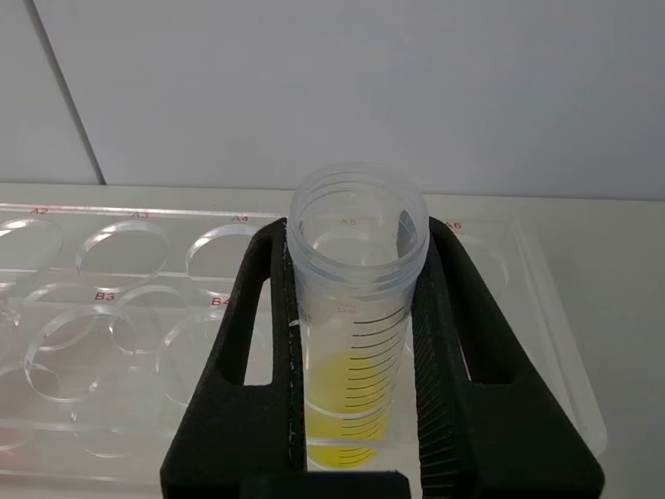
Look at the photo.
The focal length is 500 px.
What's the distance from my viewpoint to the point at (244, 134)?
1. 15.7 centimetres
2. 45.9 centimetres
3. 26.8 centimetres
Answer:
3.
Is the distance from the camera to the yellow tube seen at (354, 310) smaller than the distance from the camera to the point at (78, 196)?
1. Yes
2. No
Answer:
1.
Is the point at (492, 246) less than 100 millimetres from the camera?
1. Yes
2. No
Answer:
2.
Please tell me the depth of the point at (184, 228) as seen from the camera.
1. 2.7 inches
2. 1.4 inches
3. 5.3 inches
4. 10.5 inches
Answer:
4.
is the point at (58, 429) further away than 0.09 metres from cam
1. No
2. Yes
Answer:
2.
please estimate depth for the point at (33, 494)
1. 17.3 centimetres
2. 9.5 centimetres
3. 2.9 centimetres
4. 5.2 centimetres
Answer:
1.
